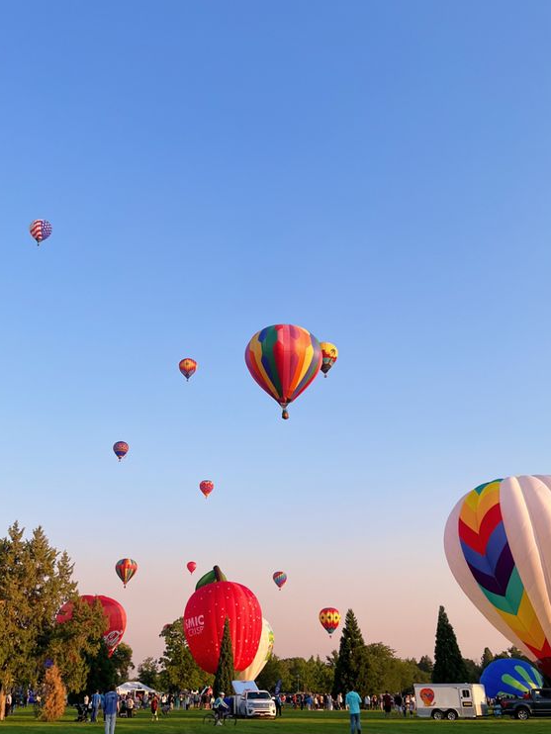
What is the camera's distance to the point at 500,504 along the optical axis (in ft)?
168

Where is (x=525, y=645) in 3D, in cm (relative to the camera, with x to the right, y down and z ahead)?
(1535, 1708, 5109)

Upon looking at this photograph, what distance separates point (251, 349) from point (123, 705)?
82.8 feet

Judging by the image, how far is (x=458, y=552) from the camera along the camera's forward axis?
53505mm

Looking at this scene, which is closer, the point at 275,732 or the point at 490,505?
the point at 275,732

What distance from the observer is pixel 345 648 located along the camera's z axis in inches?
2501

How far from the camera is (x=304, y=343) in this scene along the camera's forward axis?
52735 millimetres

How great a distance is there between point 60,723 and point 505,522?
27.7 m

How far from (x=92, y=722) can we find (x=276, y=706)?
10.3 metres

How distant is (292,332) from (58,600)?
856 inches

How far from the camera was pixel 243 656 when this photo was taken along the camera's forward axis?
65.0 metres

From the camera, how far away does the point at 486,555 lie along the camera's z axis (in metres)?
51.2

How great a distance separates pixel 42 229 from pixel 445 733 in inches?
1515

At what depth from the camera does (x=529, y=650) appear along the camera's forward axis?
5102 centimetres

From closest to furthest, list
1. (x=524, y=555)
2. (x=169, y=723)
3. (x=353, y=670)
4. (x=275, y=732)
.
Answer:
(x=275, y=732) < (x=169, y=723) < (x=524, y=555) < (x=353, y=670)

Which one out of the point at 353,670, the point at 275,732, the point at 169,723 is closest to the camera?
the point at 275,732

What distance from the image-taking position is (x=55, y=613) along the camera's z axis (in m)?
47.1

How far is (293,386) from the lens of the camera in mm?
52507

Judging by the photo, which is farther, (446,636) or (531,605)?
(446,636)

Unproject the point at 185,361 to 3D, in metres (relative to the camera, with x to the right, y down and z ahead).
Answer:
(-7.26, -0.44, 64.58)

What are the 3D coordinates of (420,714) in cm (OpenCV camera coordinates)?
(819, 1964, 4699)

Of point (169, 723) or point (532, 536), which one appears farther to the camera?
point (532, 536)

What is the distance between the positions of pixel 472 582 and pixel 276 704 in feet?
48.6
